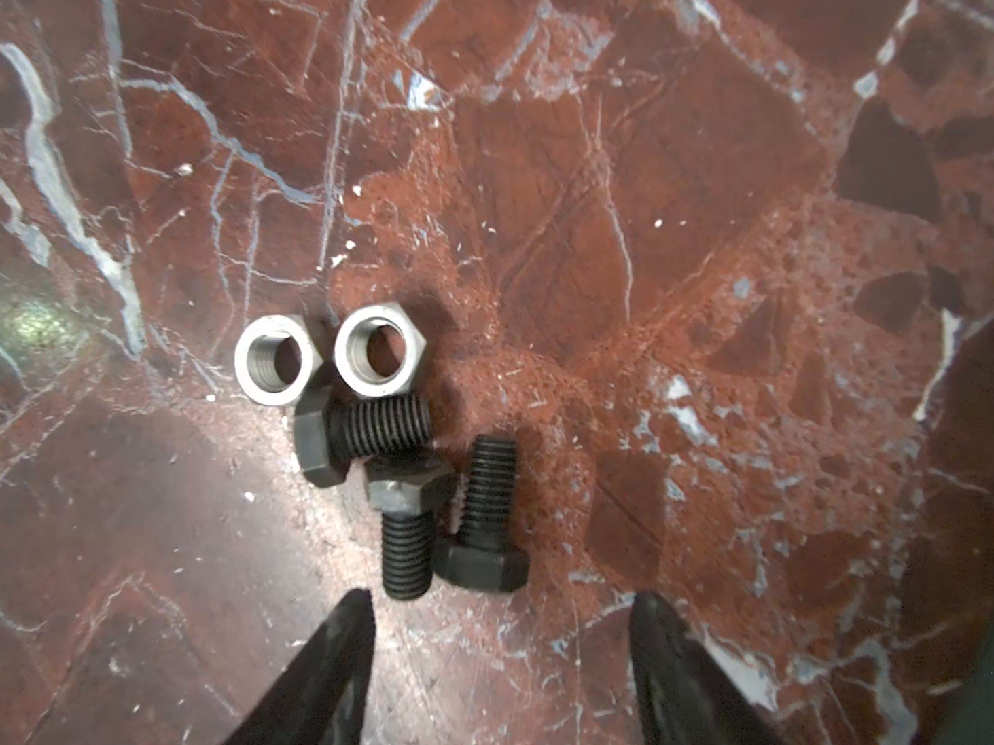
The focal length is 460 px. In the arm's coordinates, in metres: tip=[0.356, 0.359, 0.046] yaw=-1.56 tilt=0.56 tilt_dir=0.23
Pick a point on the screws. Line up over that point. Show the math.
Screws: pixel (405, 544)
Spot straight below the gripper: (498, 584)
Offset right in the picture ≈ -0.024 m
Offset up in the picture ≈ 0.006 m
Picture right, in the arm's axes = (cos(yaw), sin(yaw)) = (cos(-1.56), sin(-1.56)) = (0.011, -1.000)
Picture up, in the arm's axes = (-sin(yaw), cos(yaw)) = (1.000, 0.011)
Move = offset right × picture right + offset up × picture up = -0.024 × (0.011, -1.000) + 0.006 × (1.000, 0.011) = (0.006, 0.024) m
Target = tip + move = (0.356, 0.359) + (0.006, 0.024) = (0.362, 0.383) m
Length of the move = √(0.006² + 0.024²) = 0.025 m
Lined up to begin with (within 0.02 m)? 0.025 ≥ 0.02, so no
